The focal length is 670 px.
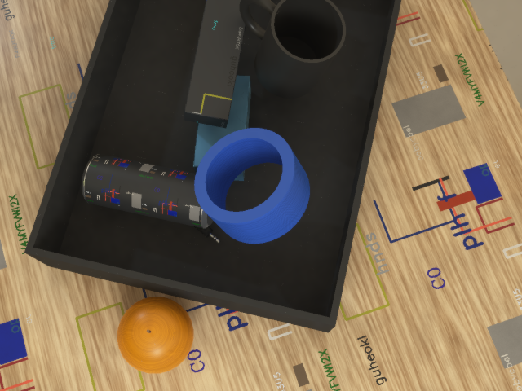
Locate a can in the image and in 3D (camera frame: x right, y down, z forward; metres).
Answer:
(143, 190), at (-0.117, -0.005, 0.666)

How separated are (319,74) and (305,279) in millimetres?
211

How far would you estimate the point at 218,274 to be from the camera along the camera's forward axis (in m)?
0.700

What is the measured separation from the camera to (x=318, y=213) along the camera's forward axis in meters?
0.717

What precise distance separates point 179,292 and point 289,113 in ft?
0.783

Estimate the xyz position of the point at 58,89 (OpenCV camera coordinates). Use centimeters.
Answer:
(-23.1, -12.1, 76.4)

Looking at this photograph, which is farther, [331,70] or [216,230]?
[331,70]

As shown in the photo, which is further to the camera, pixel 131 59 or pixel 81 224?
pixel 131 59

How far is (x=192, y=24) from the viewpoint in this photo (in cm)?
78.2

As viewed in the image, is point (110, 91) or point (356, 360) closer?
point (356, 360)

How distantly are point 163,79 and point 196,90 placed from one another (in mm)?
108

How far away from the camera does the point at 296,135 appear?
742 millimetres

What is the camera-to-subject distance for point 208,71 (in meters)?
0.673

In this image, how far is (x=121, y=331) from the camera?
2.072 ft

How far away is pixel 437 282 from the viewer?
2.291 feet

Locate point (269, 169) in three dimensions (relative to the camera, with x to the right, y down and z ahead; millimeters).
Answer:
(9, -28, 731)

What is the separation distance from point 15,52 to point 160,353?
39.9 cm

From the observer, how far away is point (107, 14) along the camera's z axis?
0.705 metres
